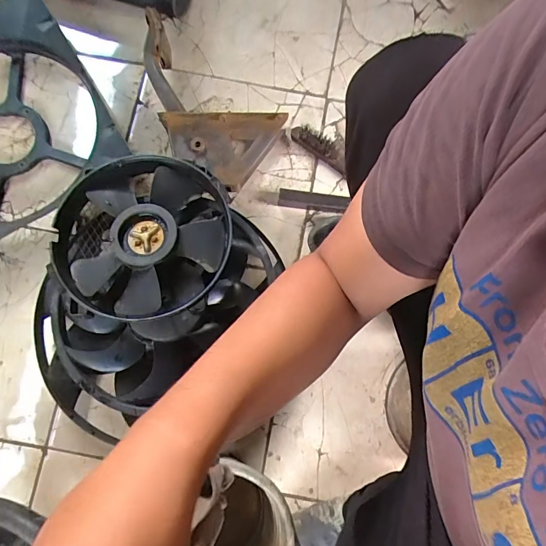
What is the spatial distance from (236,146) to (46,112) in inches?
17.14

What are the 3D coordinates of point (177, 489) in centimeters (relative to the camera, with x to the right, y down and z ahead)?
(-5.3, 12.0, 22.1)

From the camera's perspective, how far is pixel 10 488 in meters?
0.707

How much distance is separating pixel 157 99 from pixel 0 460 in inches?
29.50

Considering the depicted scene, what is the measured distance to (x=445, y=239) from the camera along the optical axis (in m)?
0.291

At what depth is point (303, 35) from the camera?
75.1 centimetres

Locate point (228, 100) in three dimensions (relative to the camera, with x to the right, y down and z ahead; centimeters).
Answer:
(-9.2, -36.0, 83.5)

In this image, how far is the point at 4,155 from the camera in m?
0.806

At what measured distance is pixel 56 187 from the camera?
0.800 metres

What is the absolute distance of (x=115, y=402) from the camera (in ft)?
2.176

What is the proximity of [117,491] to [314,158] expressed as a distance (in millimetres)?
707

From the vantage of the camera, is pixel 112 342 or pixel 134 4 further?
pixel 134 4

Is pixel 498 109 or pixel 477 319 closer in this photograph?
pixel 498 109

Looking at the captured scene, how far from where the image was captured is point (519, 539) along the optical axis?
0.744 feet

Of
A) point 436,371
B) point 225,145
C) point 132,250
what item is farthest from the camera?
point 225,145

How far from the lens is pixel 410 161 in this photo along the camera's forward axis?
28.1 centimetres

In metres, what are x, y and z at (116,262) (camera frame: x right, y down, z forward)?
(-0.260, -0.018, 0.666)

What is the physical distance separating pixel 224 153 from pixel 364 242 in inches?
19.35

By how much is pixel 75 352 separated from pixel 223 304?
263 mm

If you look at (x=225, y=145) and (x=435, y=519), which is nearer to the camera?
(x=435, y=519)

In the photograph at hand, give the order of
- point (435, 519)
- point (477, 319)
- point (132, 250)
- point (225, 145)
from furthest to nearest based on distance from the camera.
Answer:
point (225, 145), point (132, 250), point (435, 519), point (477, 319)

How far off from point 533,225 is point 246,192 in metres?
0.632

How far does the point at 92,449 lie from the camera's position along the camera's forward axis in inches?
28.74
